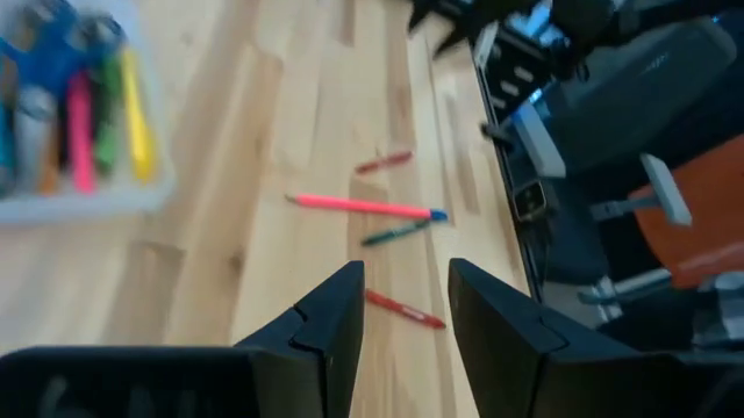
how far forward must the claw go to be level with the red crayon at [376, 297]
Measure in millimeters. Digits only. 198
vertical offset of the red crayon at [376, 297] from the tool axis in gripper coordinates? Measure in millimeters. 134 down
